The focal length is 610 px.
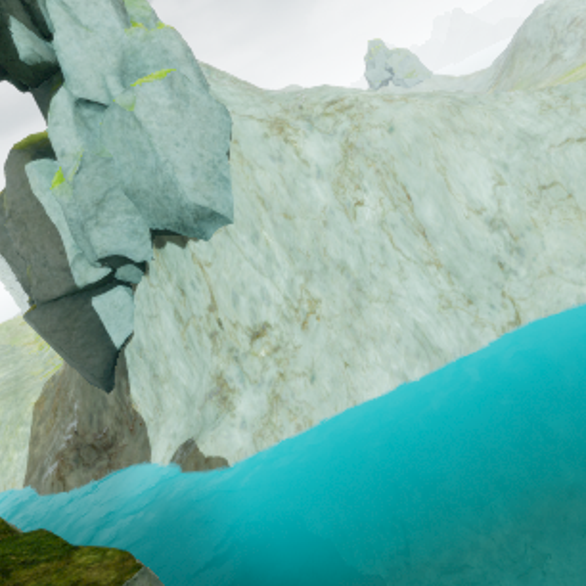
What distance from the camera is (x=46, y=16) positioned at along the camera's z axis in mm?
23372

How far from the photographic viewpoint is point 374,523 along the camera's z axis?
825 inches

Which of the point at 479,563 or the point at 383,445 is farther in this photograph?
the point at 383,445

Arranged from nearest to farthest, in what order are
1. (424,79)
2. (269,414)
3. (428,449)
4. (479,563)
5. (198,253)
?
(479,563)
(428,449)
(269,414)
(198,253)
(424,79)

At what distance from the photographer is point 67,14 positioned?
2380 centimetres

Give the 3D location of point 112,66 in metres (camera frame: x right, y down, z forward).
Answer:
(-7.02, -8.87, 24.34)

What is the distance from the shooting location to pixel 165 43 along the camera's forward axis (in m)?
24.6

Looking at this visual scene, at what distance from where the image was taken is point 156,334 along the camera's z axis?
2774 centimetres

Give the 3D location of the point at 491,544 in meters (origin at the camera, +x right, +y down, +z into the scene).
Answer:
(6.40, 8.10, 19.39)

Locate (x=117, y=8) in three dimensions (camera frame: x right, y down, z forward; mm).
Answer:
(-6922, -11311, 24789)

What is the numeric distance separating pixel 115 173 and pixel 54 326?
8333 millimetres

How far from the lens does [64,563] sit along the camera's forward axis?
11578 millimetres

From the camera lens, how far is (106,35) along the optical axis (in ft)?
79.7

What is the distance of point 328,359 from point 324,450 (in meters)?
3.36

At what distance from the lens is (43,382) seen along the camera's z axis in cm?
3974

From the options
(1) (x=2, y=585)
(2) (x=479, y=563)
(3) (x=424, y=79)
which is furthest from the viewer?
(3) (x=424, y=79)

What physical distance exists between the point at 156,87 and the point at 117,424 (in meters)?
15.7

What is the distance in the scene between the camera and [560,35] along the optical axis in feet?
163

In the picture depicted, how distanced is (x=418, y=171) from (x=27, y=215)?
16.8 m

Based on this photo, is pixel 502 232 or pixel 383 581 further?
pixel 502 232

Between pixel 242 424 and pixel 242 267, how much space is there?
6229mm

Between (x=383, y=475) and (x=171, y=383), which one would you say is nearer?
(x=383, y=475)

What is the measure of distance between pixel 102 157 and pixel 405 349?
45.7 ft
